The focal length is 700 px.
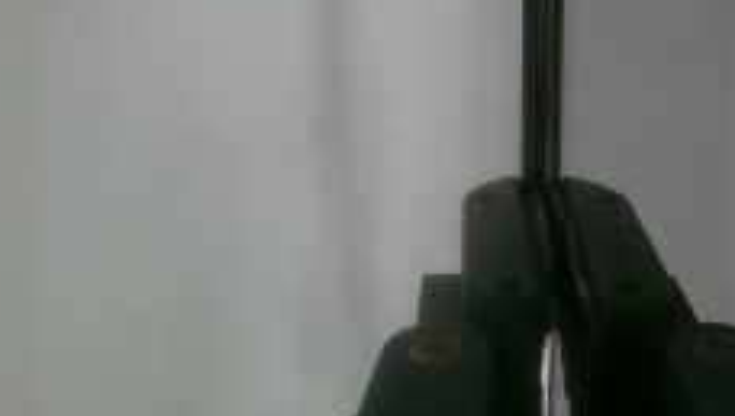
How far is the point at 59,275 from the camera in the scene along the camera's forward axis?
0.510 ft

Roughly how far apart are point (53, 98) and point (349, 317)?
7.6cm

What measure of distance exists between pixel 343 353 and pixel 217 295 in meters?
0.029

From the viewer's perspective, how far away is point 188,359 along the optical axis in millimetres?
156

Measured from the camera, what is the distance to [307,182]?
0.153 m

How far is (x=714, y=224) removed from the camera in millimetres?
151

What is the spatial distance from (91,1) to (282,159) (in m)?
0.050

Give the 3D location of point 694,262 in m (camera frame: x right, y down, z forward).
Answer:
(0.075, 0.013, 0.152)

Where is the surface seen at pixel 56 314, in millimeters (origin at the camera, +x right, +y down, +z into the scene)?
(-63, 22, 156)

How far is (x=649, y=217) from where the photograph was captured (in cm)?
15.1

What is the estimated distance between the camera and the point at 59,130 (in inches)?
6.05

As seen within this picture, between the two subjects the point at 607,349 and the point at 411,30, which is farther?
the point at 411,30

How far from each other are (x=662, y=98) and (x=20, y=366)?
0.487ft

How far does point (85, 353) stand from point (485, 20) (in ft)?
0.360

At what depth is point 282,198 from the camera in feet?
0.503

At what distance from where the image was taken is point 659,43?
0.149 m

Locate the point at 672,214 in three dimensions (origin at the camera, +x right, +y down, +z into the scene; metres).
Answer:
(0.069, 0.002, 0.151)

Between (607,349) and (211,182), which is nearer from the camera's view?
(607,349)

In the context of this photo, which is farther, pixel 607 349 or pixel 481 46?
pixel 481 46

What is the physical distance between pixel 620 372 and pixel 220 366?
0.335ft

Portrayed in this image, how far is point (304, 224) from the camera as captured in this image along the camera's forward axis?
15.3 centimetres
